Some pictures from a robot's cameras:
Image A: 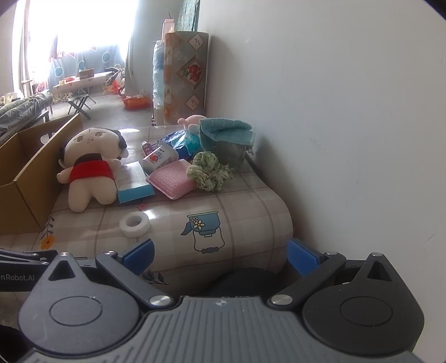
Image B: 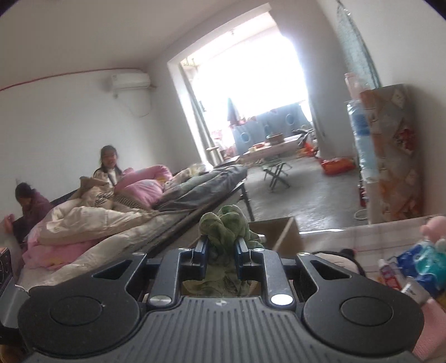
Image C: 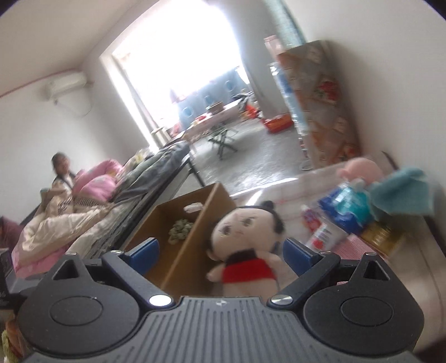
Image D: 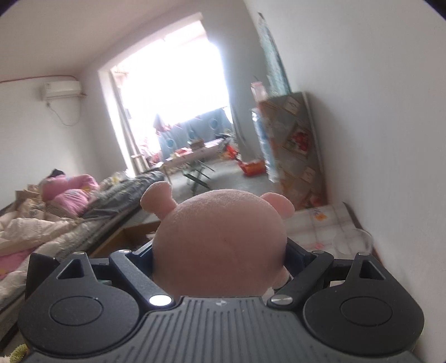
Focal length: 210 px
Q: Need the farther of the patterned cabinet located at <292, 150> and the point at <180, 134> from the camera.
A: The point at <180, 134>.
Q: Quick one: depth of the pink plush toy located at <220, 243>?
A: 94 millimetres.
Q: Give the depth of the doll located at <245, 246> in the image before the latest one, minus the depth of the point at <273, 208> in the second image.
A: -1531 millimetres.
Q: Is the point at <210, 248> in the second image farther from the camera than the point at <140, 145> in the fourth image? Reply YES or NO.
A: NO.
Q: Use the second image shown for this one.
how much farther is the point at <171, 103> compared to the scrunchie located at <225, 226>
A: 3070 millimetres.
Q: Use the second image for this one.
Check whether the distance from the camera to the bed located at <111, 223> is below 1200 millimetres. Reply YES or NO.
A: YES.
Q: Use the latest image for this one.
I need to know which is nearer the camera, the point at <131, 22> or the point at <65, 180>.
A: The point at <65, 180>.
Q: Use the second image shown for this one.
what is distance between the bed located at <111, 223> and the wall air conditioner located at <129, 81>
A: 2881 millimetres.
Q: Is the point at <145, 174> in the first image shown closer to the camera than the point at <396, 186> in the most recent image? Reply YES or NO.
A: NO.
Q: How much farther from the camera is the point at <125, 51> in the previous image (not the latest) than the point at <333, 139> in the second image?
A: 923 millimetres.
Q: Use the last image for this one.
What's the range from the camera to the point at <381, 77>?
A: 196 millimetres.
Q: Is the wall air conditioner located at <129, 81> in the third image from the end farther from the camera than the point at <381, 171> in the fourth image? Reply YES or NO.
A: YES.
